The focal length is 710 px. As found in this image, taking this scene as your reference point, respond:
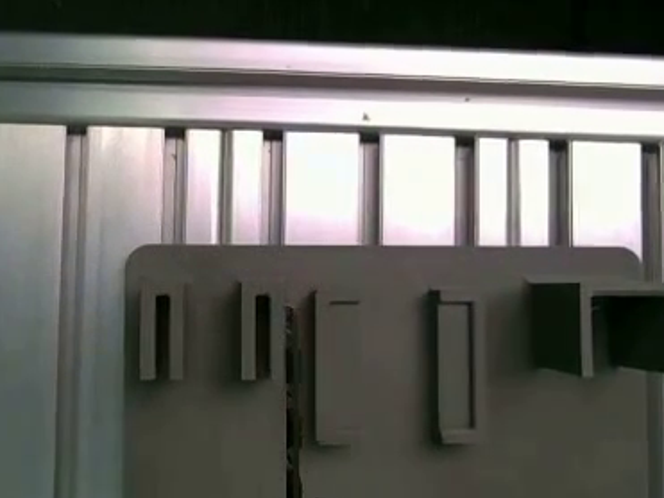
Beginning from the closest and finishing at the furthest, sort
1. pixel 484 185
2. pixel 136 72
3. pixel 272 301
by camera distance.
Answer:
pixel 272 301 < pixel 136 72 < pixel 484 185

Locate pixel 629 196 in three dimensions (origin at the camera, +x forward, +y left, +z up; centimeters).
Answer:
(30.7, -12.2, 2.2)

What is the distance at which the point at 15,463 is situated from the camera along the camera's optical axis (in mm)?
262

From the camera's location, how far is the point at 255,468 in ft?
0.89

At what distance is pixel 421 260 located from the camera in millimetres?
284

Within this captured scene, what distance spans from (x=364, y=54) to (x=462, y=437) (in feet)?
0.51

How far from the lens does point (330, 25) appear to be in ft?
3.54

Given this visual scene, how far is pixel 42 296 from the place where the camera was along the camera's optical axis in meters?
0.27

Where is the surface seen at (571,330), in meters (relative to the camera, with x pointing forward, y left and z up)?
(0.260, -0.084, -0.029)

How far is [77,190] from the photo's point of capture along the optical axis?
0.27m

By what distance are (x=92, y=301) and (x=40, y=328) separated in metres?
0.02

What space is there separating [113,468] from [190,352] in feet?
0.18

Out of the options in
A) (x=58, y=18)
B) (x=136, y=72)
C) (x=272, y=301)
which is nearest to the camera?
(x=272, y=301)

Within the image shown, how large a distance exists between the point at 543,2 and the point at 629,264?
3.092 ft

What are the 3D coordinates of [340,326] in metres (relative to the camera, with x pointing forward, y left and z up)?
(0.270, -0.003, -0.029)

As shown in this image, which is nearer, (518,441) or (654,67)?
(518,441)

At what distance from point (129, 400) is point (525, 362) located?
0.511 ft

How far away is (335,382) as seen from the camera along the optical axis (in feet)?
0.88

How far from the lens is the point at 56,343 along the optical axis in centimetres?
26.6

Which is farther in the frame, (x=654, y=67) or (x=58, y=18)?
(x=58, y=18)

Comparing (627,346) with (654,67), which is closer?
(627,346)

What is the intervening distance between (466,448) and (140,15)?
3.049 feet

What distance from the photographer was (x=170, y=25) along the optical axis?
1043 mm
